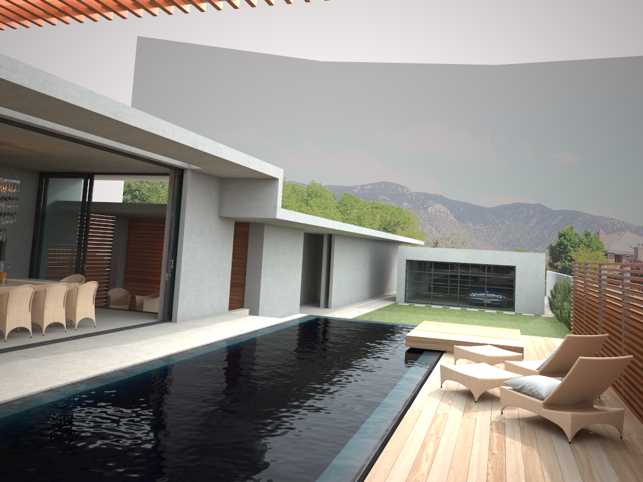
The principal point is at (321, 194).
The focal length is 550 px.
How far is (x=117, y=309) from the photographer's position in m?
13.0

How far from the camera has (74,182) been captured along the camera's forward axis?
13.8 meters

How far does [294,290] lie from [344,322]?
16.6 feet

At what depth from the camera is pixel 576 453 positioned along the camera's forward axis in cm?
499

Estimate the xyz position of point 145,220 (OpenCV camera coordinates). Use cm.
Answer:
(-552, 82, 1739)

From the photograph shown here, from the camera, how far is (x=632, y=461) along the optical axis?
16.0ft

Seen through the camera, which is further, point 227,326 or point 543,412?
point 227,326

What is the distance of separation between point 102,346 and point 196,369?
2.13m

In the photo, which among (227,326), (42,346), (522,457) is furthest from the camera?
(227,326)

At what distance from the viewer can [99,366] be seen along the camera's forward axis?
730cm

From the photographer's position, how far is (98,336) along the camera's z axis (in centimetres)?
956

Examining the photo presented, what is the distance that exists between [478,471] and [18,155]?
34.8 ft

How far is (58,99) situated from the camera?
6486 millimetres

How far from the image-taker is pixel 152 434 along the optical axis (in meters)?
4.88

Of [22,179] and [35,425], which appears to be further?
[22,179]

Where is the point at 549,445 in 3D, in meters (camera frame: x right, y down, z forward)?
(2.13, 2.34, 5.17)

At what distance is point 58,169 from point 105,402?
907 centimetres

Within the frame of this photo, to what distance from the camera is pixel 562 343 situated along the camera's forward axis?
6.84 m

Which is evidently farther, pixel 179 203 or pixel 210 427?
pixel 179 203

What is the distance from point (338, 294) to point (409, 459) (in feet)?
60.7

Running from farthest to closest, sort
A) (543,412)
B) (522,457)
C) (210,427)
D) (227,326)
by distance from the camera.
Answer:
(227,326), (543,412), (210,427), (522,457)

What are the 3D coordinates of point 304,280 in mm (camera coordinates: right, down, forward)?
(-728, 3619, 23399)

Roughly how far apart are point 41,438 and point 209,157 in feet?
20.4
